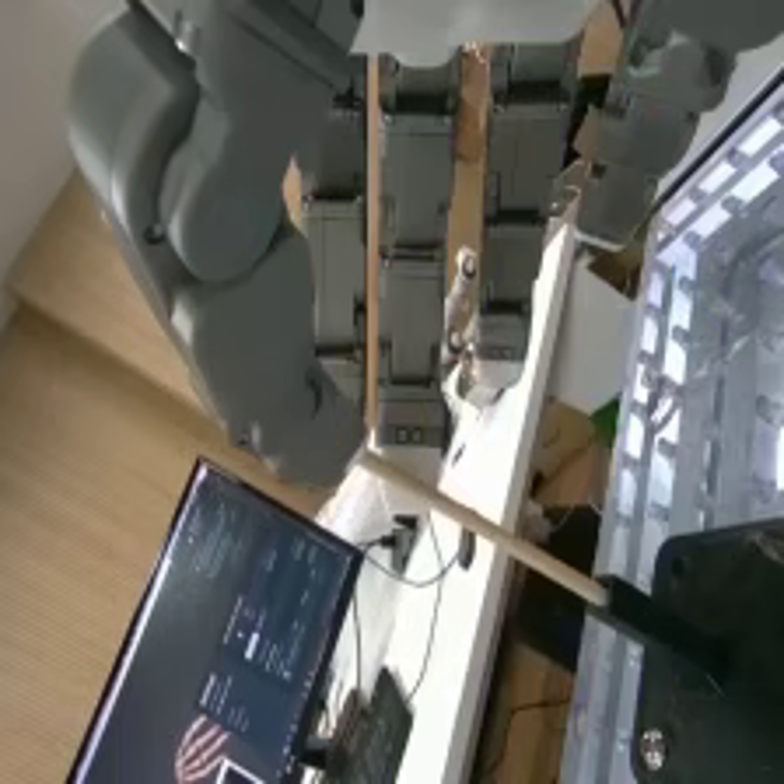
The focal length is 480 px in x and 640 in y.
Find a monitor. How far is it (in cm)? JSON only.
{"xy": [222, 666], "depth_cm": 79.0}
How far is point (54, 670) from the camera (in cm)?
221.4
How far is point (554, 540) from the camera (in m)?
0.918
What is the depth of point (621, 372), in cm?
68.6
